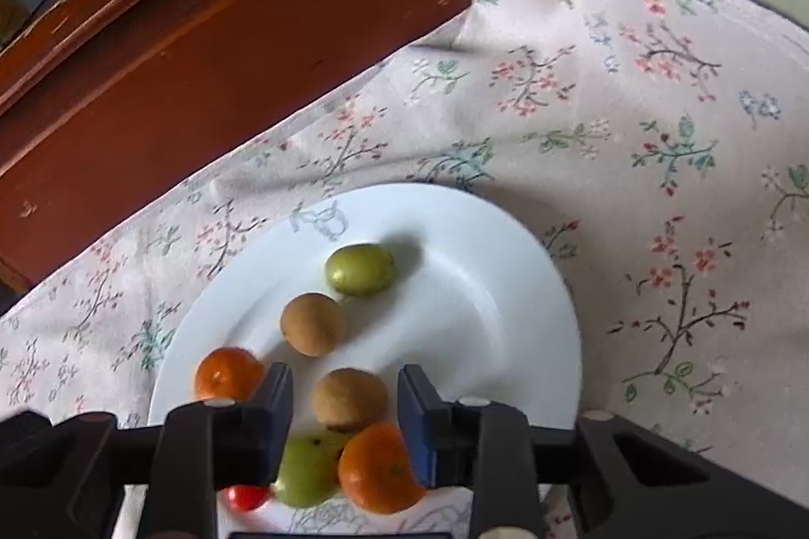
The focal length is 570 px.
Q1. Which is farther out, the green fruit at column 361, row 269 or the orange at column 374, row 466?
A1. The green fruit.

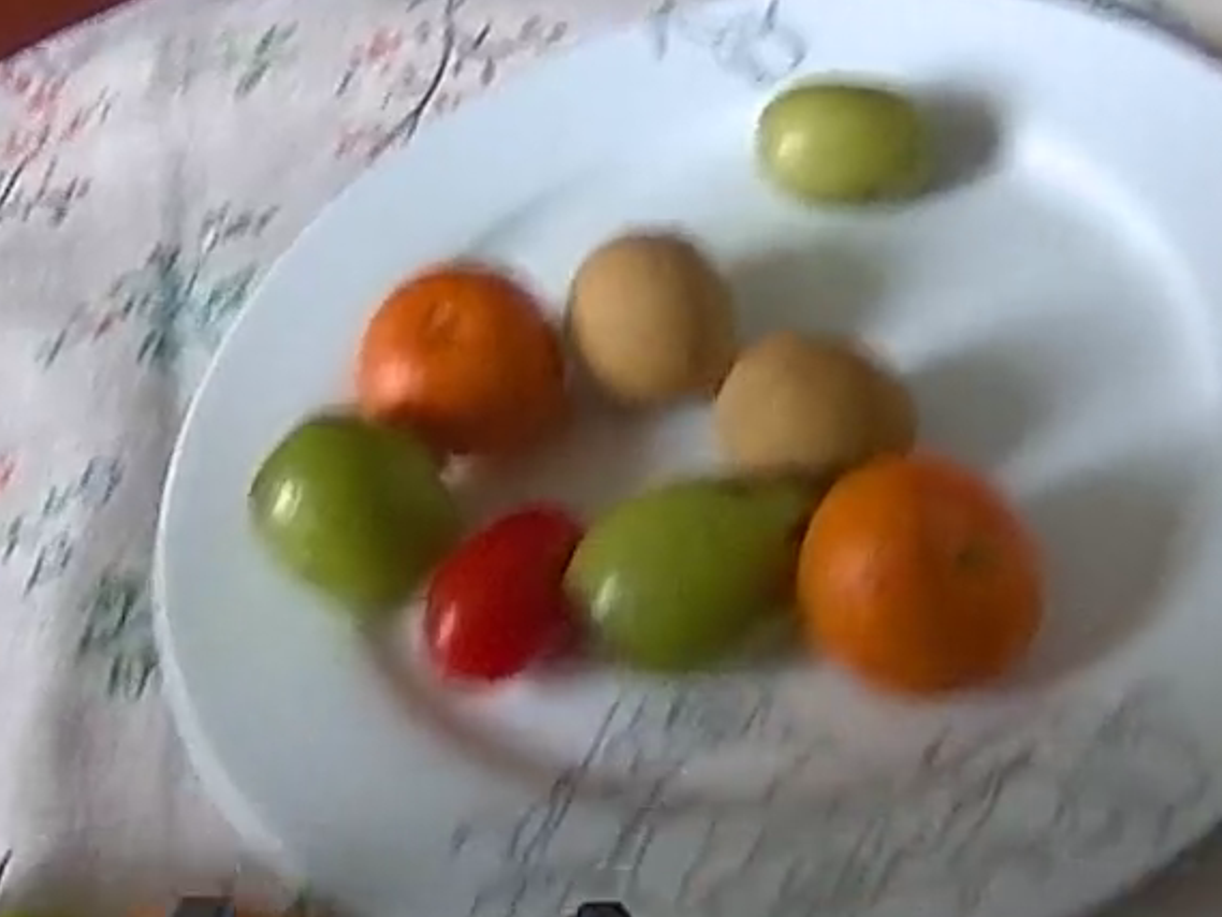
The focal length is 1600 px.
Q2. Which is farther out, the white plate at column 1139, row 297 or the orange at column 924, row 598?
A2. The white plate.

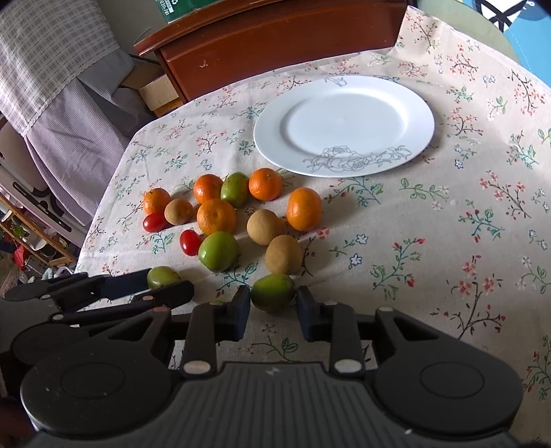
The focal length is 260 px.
Q3. Which is farther out, the orange fruit at column 264, row 182 or the white plate at column 339, row 126?
A3. The white plate.

